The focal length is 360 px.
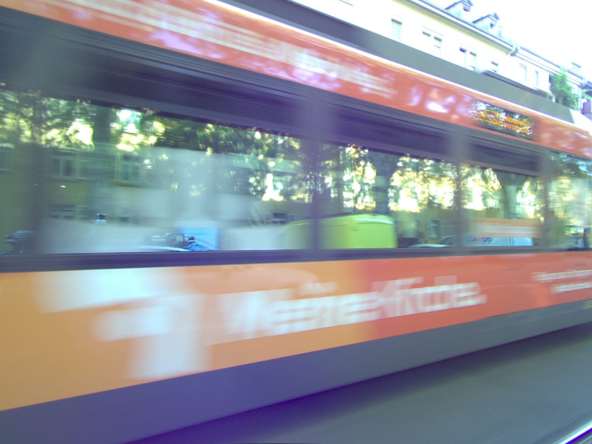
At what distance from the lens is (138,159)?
6.81 feet

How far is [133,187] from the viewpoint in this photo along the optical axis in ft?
6.94

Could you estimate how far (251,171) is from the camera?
2.55 meters

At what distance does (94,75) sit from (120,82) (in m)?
0.17

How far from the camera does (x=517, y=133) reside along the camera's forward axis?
14.5 ft

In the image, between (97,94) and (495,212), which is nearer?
(97,94)

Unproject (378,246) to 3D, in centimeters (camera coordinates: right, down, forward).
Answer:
(69, 20, 310)

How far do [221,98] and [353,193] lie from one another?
1234 millimetres

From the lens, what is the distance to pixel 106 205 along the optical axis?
1985 millimetres

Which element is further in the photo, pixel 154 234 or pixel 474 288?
pixel 474 288

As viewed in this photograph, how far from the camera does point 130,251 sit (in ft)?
6.68

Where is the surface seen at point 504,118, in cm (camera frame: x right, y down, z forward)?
(243, -117, 441)

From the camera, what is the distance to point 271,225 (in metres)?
2.59

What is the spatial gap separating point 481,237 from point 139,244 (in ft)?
11.4

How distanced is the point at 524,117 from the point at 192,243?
4328 mm

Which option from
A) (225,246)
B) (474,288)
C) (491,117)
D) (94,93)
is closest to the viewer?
(94,93)

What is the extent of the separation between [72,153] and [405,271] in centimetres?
274

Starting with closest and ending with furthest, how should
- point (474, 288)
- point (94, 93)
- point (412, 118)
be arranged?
point (94, 93)
point (412, 118)
point (474, 288)

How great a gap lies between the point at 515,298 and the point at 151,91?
4.38m

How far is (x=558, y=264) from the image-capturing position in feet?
16.4

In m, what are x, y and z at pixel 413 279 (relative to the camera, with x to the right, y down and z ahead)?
(1.07, 0.50, 3.39)

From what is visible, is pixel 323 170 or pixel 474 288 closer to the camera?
pixel 323 170

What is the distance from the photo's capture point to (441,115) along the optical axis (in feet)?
12.1
